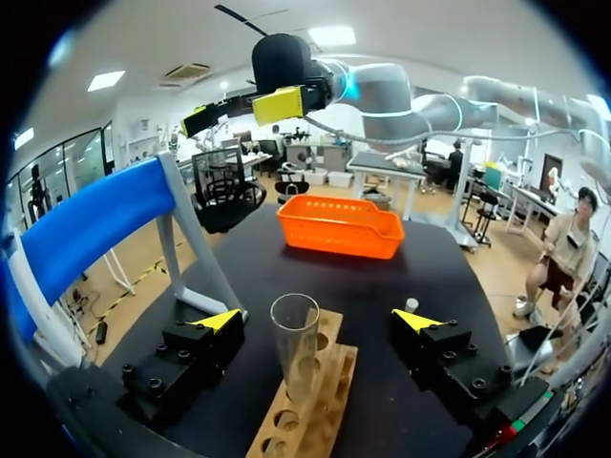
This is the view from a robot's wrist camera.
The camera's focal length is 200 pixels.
- Is the wooden rack at column 320, row 405 more remote from the camera than pixel column 388, row 357? Yes or no?
- no
- Kindly provide the distance between the wooden rack at column 320, row 405 and the basket at column 339, row 234. Tell me briefly.
- roughly 34 cm
- How far off is the basket at column 339, row 234 from whoever took this picture? Answer in a sentence.
- It's about 44 cm away.
- How much distance separates the camera from pixel column 474, row 308? Answer in a sentence.
- I'd estimate 31 cm.
- Distance of pixel column 467, row 243 from the lens? Tell me briefly.
- 179 cm or so.
- how much deeper in the frame is pixel column 410, row 284 than pixel column 394, row 149
Tell me briefly.
- 5 cm farther.
